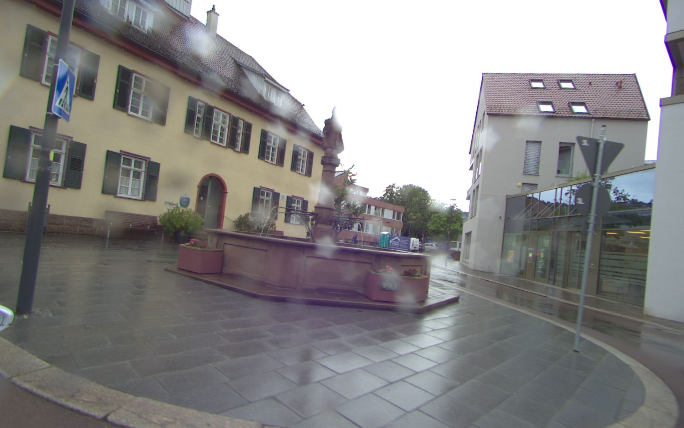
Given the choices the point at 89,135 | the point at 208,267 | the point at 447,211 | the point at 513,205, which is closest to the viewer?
the point at 208,267

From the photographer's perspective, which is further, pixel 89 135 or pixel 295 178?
pixel 295 178

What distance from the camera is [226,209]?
17580 millimetres

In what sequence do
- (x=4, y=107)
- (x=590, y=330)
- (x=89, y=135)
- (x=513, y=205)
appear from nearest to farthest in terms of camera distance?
(x=590, y=330) < (x=4, y=107) < (x=89, y=135) < (x=513, y=205)

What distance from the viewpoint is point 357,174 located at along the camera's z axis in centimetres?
4218

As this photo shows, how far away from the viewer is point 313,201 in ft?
76.7

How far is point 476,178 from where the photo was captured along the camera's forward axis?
30.2 meters

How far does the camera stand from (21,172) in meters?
10.9

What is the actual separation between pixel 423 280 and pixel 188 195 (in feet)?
39.9

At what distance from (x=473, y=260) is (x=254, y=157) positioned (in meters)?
16.8

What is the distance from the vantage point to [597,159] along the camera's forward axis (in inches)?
238

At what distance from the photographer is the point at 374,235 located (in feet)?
209

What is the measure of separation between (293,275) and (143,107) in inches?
516

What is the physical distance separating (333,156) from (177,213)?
8544 mm

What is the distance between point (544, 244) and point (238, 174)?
18.3 meters

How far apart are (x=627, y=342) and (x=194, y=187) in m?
15.9

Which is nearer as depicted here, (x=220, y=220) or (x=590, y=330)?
(x=590, y=330)

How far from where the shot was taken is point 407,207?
77106 mm

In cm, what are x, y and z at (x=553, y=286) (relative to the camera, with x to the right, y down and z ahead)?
(1080, 314, 1808)

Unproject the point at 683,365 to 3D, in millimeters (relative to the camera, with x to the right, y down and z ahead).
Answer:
(10874, 4356, 11249)

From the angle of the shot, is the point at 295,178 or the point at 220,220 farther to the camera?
the point at 295,178

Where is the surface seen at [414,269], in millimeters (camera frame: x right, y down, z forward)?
(1604, 1010, 7966)

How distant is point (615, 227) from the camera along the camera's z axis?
48.7 ft
